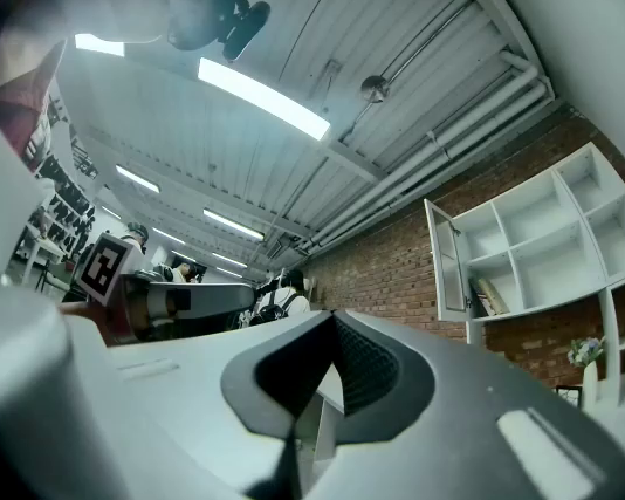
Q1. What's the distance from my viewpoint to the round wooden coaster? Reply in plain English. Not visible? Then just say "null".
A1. null

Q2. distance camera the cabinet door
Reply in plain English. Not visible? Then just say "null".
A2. From the lens, the cabinet door is about 75.7 cm away.

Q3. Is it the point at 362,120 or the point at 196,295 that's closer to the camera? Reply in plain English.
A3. Looking at the point at 362,120 and the point at 196,295, the camera sits closer to the point at 196,295.

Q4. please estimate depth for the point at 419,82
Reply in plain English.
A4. The camera sees the point at 419,82 at a depth of 89.1 cm.

